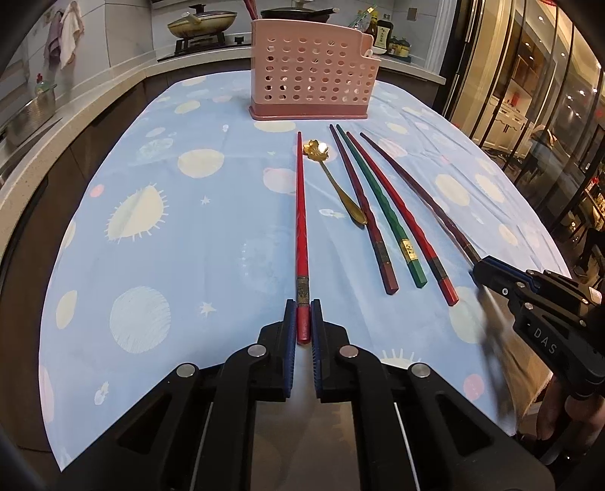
sensor-to-bright red chopstick at pixel (301, 227) distance - 0.165 m
camera depth of the pink holder at pixel (312, 72) - 0.242 m
dist the pink holder at pixel (312, 72) to the tablecloth at pixel (189, 246) - 0.261 m
direct distance pixel (318, 216)–the bright red chopstick at pixel (301, 227) - 0.023 m
distance between pixel (489, 323) and pixel (148, 298) - 0.251 m
